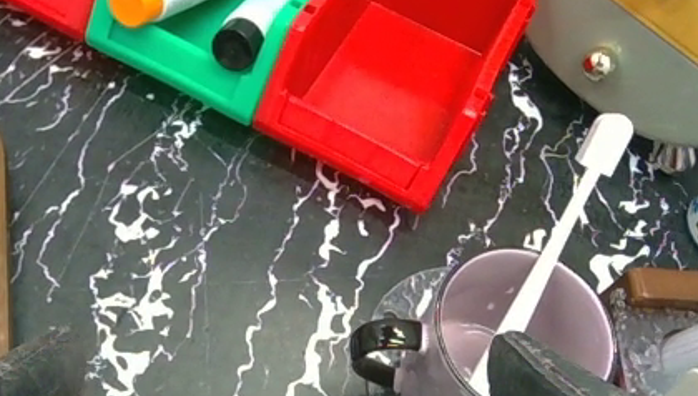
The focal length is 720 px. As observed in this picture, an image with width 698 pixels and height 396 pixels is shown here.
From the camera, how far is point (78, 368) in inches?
5.58

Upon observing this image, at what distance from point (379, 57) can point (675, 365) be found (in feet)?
0.950

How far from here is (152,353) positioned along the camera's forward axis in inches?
15.21

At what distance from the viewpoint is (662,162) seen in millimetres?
522

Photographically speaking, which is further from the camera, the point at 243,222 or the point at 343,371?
the point at 243,222

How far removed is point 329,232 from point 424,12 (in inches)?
7.72

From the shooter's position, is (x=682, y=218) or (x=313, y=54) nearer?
(x=313, y=54)

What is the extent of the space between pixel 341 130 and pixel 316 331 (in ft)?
0.396

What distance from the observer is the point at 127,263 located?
16.23 inches

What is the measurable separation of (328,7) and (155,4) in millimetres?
104

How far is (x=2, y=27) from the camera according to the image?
0.487 meters

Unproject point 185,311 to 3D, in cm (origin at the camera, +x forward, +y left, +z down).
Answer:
(40.3, 9.4, 6.5)

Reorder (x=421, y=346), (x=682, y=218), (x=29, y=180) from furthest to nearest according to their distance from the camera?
1. (x=682, y=218)
2. (x=29, y=180)
3. (x=421, y=346)

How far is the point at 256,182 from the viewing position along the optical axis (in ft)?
1.506

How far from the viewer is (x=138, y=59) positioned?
1.482 feet

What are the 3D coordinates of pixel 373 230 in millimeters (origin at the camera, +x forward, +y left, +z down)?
(456, -14, 21)

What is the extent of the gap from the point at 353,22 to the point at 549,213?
0.636ft

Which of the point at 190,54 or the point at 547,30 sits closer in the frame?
the point at 190,54

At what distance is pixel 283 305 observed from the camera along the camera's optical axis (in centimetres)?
41.7

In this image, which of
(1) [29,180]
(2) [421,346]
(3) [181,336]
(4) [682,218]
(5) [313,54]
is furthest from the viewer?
(4) [682,218]

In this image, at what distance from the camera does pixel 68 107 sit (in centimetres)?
46.2

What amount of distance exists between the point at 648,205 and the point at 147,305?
34.5 cm

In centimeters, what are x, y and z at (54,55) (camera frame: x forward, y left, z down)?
(48.3, 19.8, -9.5)
